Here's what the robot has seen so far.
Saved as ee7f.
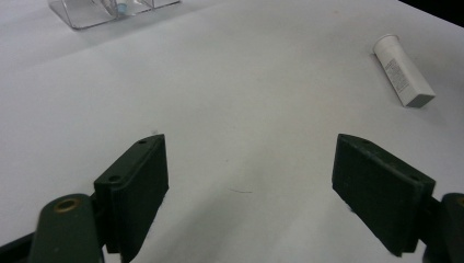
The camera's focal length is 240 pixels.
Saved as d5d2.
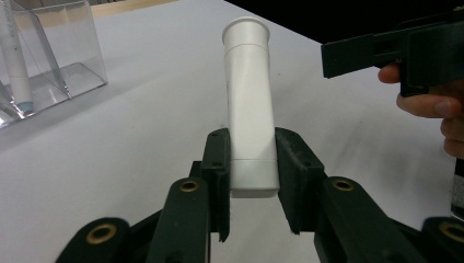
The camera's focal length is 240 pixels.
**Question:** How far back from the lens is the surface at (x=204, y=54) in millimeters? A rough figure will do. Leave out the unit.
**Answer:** 340

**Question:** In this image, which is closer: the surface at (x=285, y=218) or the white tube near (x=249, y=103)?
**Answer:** white tube near (x=249, y=103)

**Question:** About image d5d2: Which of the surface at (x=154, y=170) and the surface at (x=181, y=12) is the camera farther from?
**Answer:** surface at (x=181, y=12)

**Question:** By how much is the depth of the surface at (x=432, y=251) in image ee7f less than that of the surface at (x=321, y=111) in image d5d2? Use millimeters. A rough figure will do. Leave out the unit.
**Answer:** 223

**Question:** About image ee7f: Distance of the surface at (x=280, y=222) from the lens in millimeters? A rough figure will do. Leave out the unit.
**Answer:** 142

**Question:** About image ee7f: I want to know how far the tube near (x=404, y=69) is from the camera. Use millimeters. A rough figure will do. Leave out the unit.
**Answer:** 232

